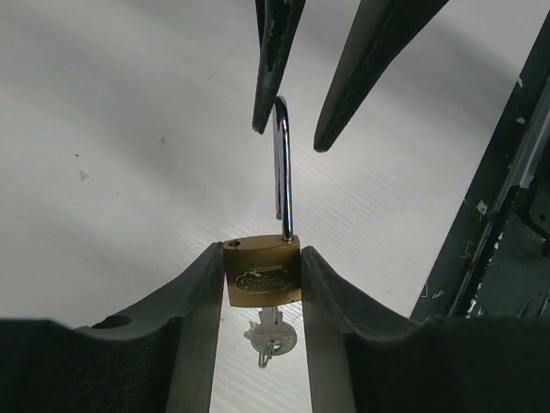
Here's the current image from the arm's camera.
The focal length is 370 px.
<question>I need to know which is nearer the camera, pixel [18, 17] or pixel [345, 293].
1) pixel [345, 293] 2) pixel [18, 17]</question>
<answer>1</answer>
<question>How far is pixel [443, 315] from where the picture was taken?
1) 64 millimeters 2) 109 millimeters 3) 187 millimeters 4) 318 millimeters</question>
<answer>4</answer>
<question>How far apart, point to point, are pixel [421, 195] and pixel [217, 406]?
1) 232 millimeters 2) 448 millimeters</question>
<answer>1</answer>
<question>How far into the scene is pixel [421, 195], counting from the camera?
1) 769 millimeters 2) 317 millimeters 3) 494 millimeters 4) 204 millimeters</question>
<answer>2</answer>
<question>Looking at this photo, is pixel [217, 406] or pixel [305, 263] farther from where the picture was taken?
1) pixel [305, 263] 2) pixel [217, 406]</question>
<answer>2</answer>
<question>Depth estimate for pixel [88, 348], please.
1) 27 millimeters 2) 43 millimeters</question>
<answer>2</answer>
